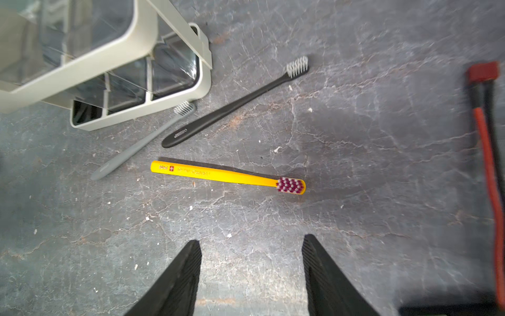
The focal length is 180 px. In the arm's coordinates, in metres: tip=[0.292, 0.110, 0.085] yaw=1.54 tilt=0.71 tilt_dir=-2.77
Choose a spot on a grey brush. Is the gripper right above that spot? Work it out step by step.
Grey brush: pixel (186, 108)
Spot straight below the gripper: (275, 225)
Error right in the image ≈ -0.098 m
Error up in the image ≈ 0.117 m
Image right, in the arm's axes = (cos(yaw), sin(yaw)) = (cos(1.54), sin(1.54)) = (0.031, 1.000)
Image up, in the arm's axes = (-sin(yaw), cos(yaw)) = (-1.000, 0.031)
Move = error right × image right + error up × image up = -0.098 × (0.031, 1.000) + 0.117 × (-1.000, 0.031) = (-0.120, -0.094) m
Target = tip + move = (0.292, 0.110) + (-0.120, -0.094) = (0.172, 0.016) m
Distance to move = √((-0.120)² + (-0.094)²) = 0.152 m
Lined up (within 0.02 m)? 0.152 ≥ 0.02, so no
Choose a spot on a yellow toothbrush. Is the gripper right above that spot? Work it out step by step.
Yellow toothbrush: pixel (286, 184)
Spot straight below the gripper: (275, 225)
Error right in the image ≈ 0.014 m
Error up in the image ≈ 0.035 m
Image right, in the arm's axes = (cos(yaw), sin(yaw)) = (cos(1.54), sin(1.54)) = (0.031, 1.000)
Image up, in the arm's axes = (-sin(yaw), cos(yaw)) = (-1.000, 0.031)
Move = error right × image right + error up × image up = 0.014 × (0.031, 1.000) + 0.035 × (-1.000, 0.031) = (-0.035, 0.015) m
Target = tip + move = (0.292, 0.110) + (-0.035, 0.015) = (0.257, 0.125) m
Distance to move = √((-0.035)² + 0.015²) = 0.038 m
Lined up (within 0.02 m)? 0.038 ≥ 0.02, so no
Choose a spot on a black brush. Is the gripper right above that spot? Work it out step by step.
Black brush: pixel (297, 68)
Spot straight below the gripper: (275, 225)
Error right in the image ≈ 0.027 m
Error up in the image ≈ 0.136 m
Image right, in the arm's axes = (cos(yaw), sin(yaw)) = (cos(1.54), sin(1.54)) = (0.031, 1.000)
Image up, in the arm's axes = (-sin(yaw), cos(yaw)) = (-1.000, 0.031)
Move = error right × image right + error up × image up = 0.027 × (0.031, 1.000) + 0.136 × (-1.000, 0.031) = (-0.135, 0.031) m
Target = tip + move = (0.292, 0.110) + (-0.135, 0.031) = (0.157, 0.141) m
Distance to move = √((-0.135)² + 0.031²) = 0.139 m
Lined up (within 0.02 m)? 0.139 ≥ 0.02, so no
